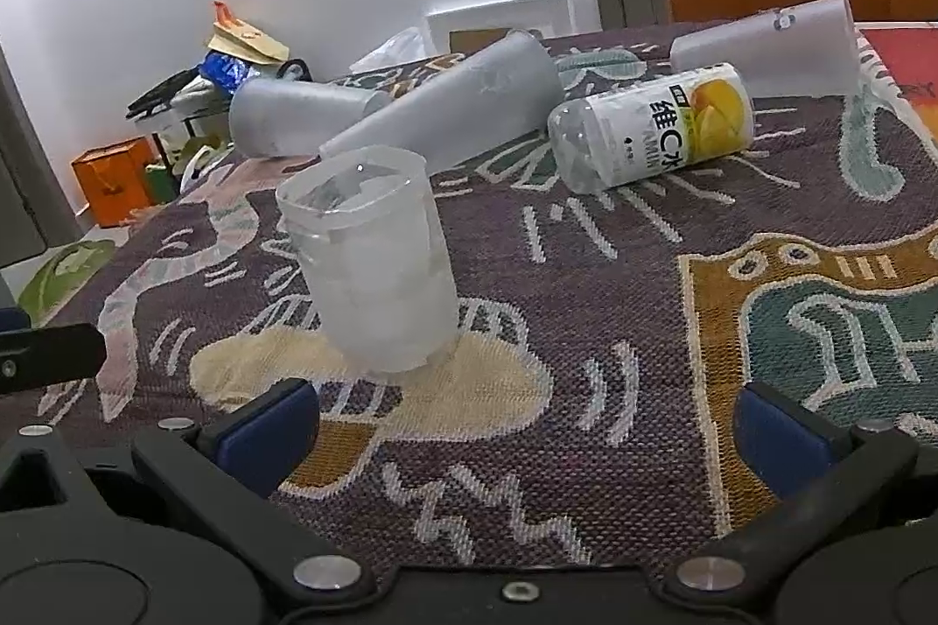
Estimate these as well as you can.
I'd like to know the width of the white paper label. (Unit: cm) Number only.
5.8
